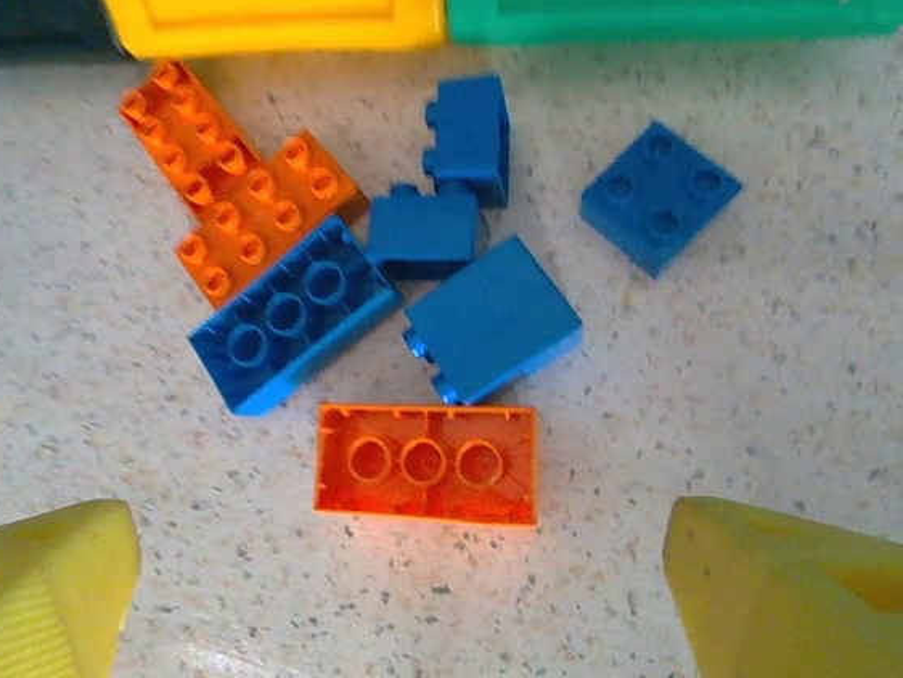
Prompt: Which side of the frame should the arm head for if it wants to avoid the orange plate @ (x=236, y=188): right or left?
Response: Right.

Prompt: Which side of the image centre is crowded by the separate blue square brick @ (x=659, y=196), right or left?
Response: Right.

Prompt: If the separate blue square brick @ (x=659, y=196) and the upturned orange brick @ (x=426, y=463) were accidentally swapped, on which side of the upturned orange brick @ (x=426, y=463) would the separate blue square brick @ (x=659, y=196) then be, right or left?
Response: Left.

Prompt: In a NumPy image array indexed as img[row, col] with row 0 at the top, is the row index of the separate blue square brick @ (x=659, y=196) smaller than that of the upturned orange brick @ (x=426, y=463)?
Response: Yes.

